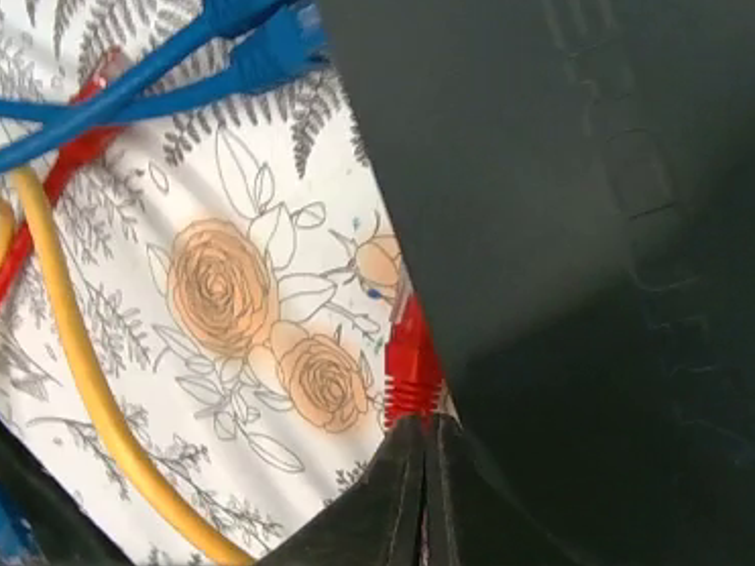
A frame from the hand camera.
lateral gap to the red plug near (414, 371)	Left: 0.3cm.
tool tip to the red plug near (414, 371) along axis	2.5cm.
